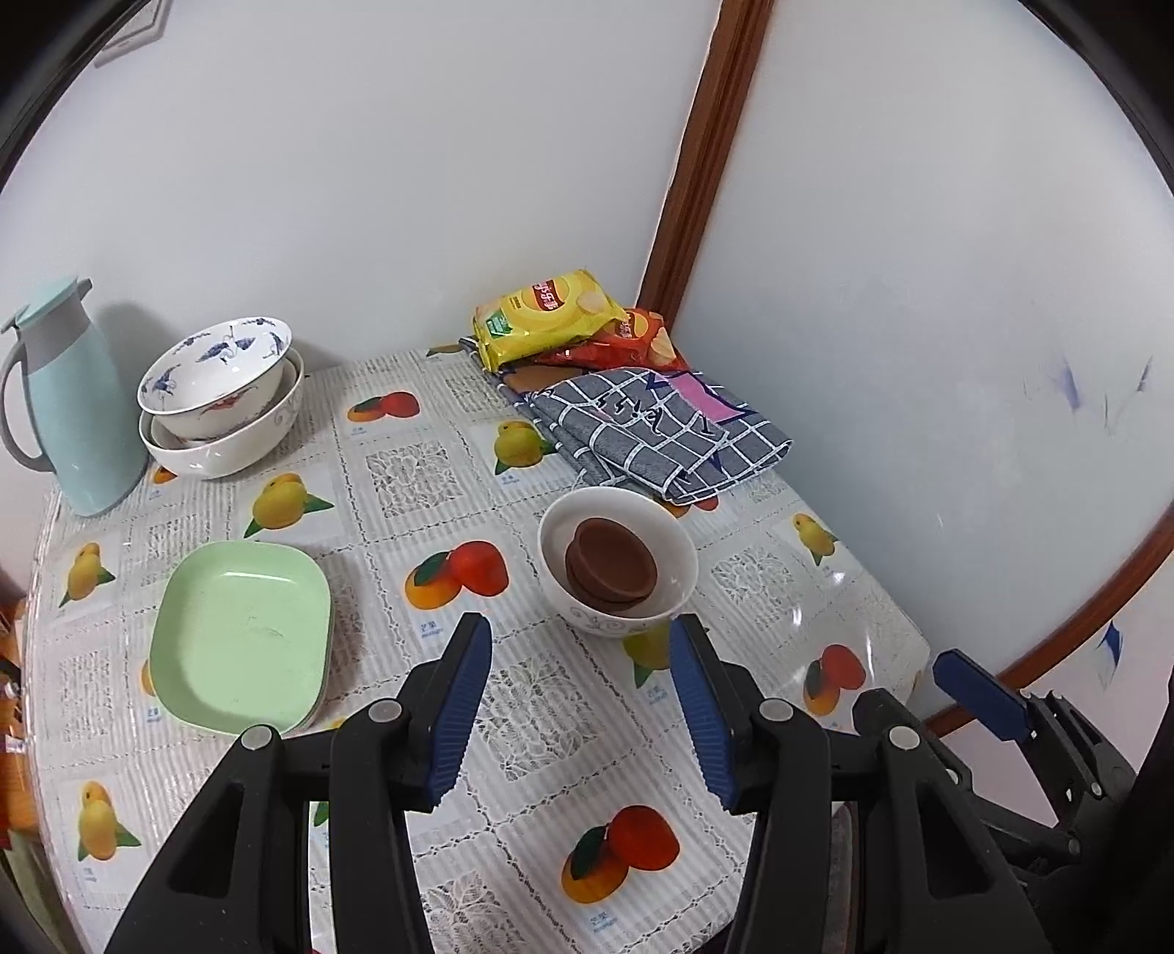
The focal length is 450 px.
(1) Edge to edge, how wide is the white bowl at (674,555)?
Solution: roughly 0.122 m
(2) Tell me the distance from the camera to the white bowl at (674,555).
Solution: roughly 0.352 m
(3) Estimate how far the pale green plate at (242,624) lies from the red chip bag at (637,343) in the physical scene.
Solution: roughly 0.541 m
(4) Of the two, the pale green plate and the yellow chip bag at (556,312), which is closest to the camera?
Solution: the pale green plate
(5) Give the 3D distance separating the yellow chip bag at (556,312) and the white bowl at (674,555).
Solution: roughly 0.336 m
